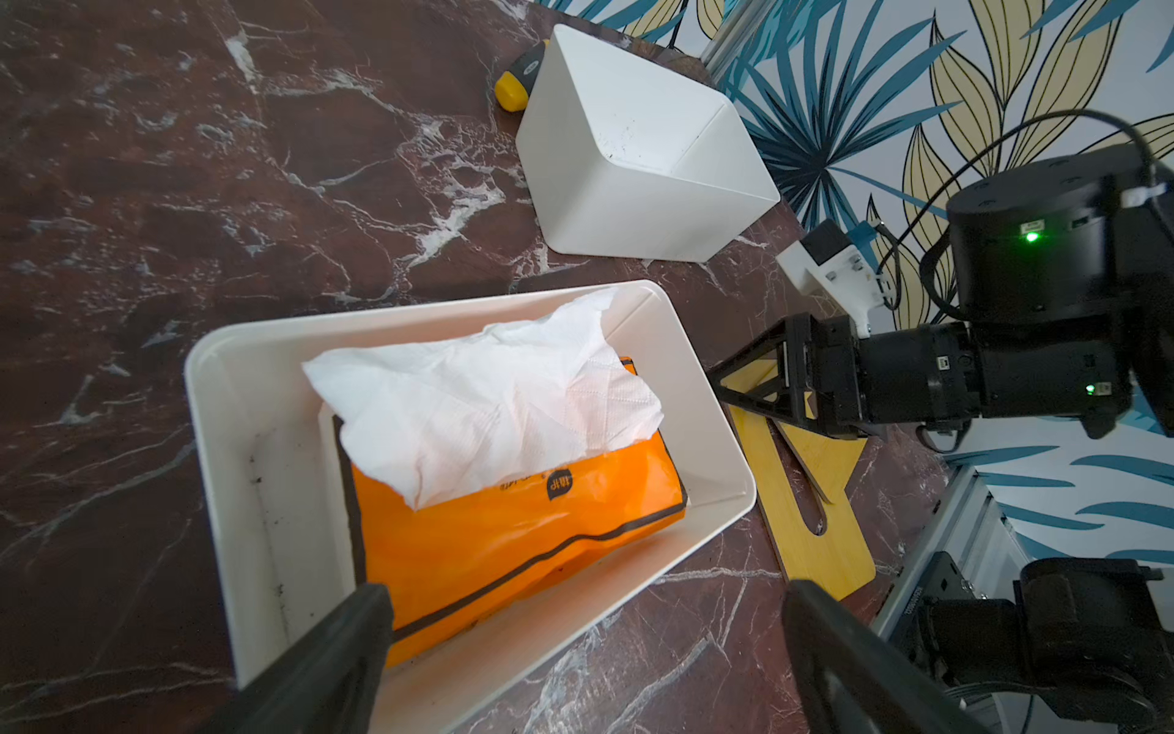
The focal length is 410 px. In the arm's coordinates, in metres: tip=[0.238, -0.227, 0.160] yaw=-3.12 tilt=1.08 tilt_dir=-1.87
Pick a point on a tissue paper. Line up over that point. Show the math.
Tissue paper: pixel (466, 414)
Where the gripper would land: (483, 605)
Offset right in the picture ≈ -0.021 m
Offset up in the picture ≈ 0.059 m
Picture right, in the arm's axes = (cos(yaw), sin(yaw)) = (cos(-3.12), sin(-3.12)) = (-1.000, -0.022)
Picture up, in the arm's axes = (-sin(yaw), cos(yaw)) = (0.022, -1.000)
Move = offset right × picture right + offset up × picture up = -0.021 × (-1.000, -0.022) + 0.059 × (0.022, -1.000) = (0.022, -0.059) m
New position = tip + move = (0.238, -0.227) + (0.022, -0.059) = (0.260, -0.286) m
Distance to move = √(0.022² + (-0.059)²) = 0.063 m
Lined up before the move (within 0.02 m)? 0.063 ≥ 0.02, so no
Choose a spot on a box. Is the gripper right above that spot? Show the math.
Box: pixel (703, 187)
Where the gripper would land: (483, 605)
Offset right in the picture ≈ 0.132 m
Offset up in the picture ≈ 0.268 m
Picture right, in the arm's axes = (cos(yaw), sin(yaw)) = (cos(-3.12), sin(-3.12)) = (-1.000, -0.022)
Picture up, in the arm's axes = (-sin(yaw), cos(yaw)) = (0.022, -1.000)
Move = offset right × picture right + offset up × picture up = 0.132 × (-1.000, -0.022) + 0.268 × (0.022, -1.000) = (-0.126, -0.271) m
New position = tip + move = (0.238, -0.227) + (-0.126, -0.271) = (0.112, -0.498) m
Distance to move = √((-0.126)² + (-0.271)²) = 0.299 m
Lined up (within 0.02 m)? 0.299 ≥ 0.02, so no
